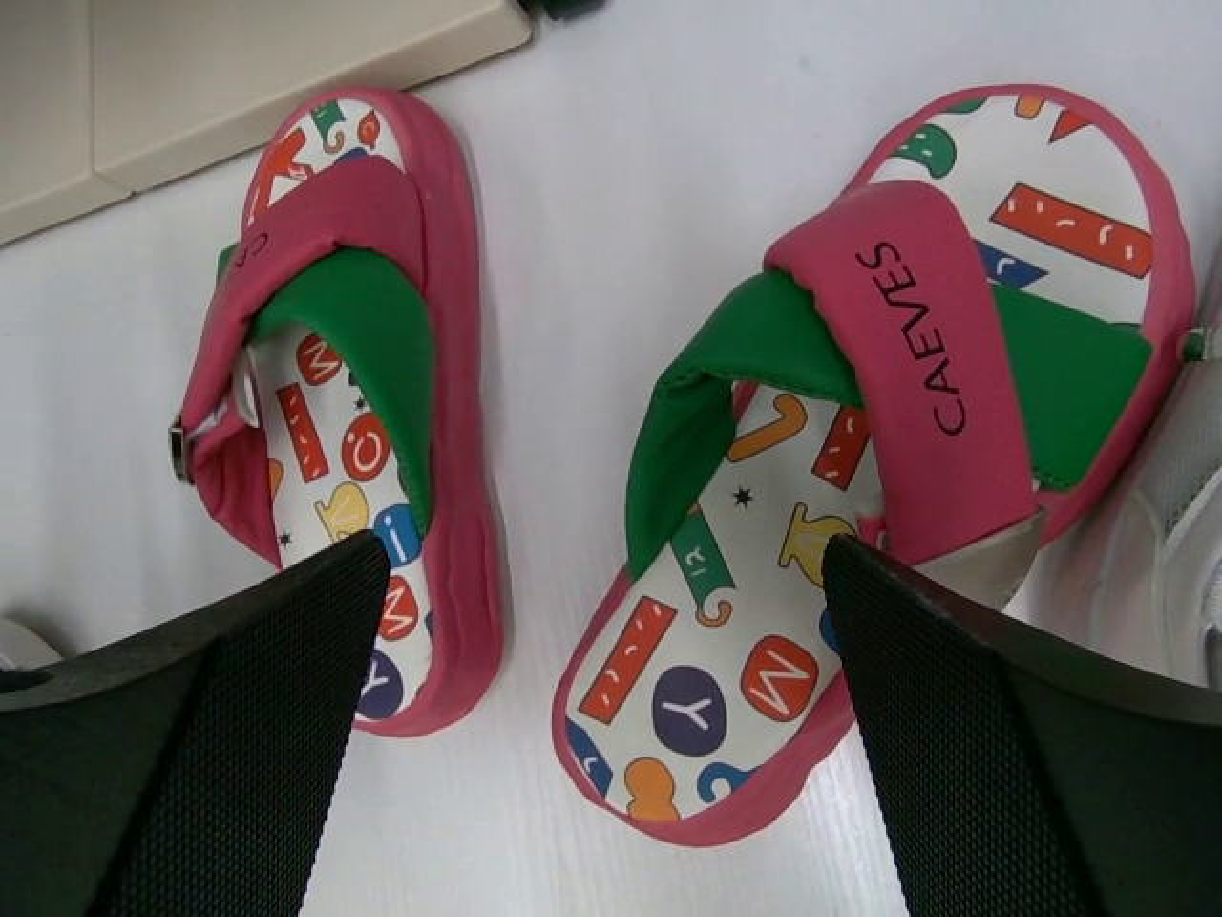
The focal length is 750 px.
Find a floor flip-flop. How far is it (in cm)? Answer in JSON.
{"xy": [940, 405], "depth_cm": 16.0}
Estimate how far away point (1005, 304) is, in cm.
17.8
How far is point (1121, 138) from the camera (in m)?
0.20
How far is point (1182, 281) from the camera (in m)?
0.20
